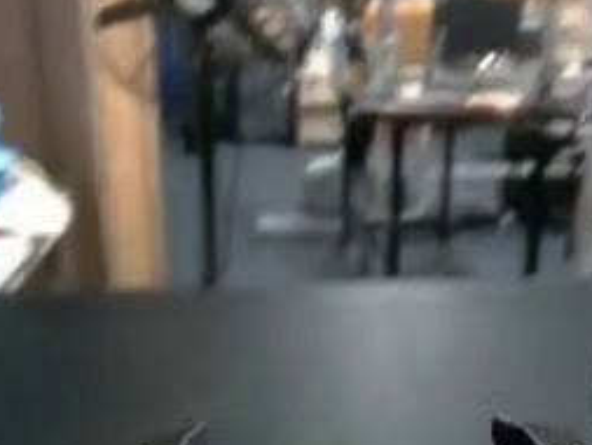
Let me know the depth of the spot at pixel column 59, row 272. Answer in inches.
50.0 in
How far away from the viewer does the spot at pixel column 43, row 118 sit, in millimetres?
1554 mm
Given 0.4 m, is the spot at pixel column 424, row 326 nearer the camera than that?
no
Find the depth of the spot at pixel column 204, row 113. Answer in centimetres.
156.0 cm
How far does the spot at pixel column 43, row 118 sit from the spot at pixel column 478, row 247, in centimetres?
254.9 cm
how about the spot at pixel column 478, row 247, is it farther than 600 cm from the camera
no
